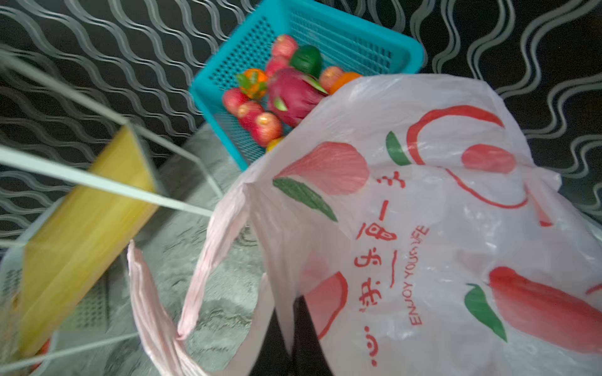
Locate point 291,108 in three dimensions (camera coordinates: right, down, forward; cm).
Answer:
(0.2, -11.4, 34.2)

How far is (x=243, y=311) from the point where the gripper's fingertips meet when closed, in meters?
0.300

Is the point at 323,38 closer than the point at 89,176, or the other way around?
the point at 89,176

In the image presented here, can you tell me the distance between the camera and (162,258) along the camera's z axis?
455 mm

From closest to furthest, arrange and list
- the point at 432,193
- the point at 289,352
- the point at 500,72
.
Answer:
1. the point at 289,352
2. the point at 432,193
3. the point at 500,72

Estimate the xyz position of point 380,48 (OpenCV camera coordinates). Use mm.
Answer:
(125, -174, 290)

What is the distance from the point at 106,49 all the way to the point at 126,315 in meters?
0.502

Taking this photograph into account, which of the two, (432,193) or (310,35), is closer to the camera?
(432,193)

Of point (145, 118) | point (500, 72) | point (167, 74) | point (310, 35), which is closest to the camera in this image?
point (500, 72)

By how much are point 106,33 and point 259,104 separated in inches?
11.59

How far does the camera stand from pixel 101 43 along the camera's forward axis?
1.269ft

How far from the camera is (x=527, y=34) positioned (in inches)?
7.00

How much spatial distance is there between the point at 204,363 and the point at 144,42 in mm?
563

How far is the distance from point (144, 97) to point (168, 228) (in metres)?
0.286

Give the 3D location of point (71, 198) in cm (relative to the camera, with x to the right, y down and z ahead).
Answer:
(-37.5, 2.5, 36.0)

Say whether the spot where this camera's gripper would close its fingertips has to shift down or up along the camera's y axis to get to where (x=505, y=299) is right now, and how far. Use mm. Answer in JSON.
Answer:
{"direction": "down", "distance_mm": 28}

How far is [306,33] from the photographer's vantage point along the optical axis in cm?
40.4

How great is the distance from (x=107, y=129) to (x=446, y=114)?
636 mm

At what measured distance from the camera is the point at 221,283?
1.240 feet

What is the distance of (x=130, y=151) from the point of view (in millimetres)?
329

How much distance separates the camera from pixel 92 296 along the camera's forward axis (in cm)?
45.4

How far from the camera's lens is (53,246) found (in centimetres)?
33.4

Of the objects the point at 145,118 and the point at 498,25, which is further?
the point at 145,118

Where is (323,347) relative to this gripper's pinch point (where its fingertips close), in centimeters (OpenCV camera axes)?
(1.9, 3.1, 1.6)

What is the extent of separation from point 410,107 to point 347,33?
21.6cm

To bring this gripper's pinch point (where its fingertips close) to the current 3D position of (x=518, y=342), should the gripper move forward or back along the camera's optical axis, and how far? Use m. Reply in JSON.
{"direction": "forward", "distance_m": 0.046}

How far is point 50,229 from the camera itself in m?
0.356
